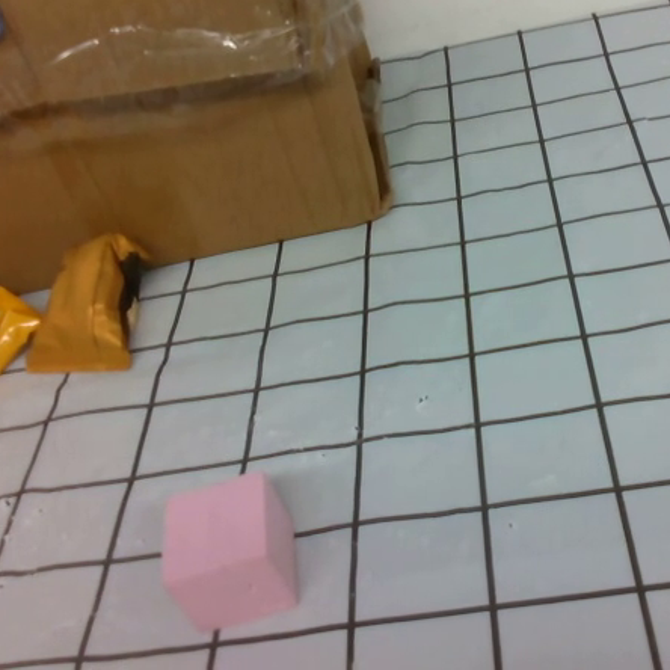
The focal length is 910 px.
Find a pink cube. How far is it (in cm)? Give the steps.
Pixel: (230, 550)
Edges: (209, 487), (248, 622)
Apparent size = √((248 - 209)² + (622 - 487)²) = 141 px
Actual size ≈ 5.2 cm
Distance from the camera = focal length · actual size / apparent size = 910 · 5.2 / 141 = 33.6 cm
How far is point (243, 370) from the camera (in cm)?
44.1
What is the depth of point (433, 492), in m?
0.37
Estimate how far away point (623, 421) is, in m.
0.38
